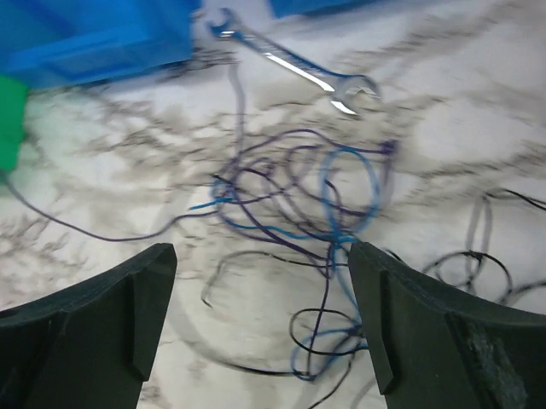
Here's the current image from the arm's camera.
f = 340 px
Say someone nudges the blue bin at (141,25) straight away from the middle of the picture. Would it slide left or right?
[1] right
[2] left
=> [2] left
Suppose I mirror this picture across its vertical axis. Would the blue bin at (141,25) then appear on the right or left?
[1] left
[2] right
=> [2] right
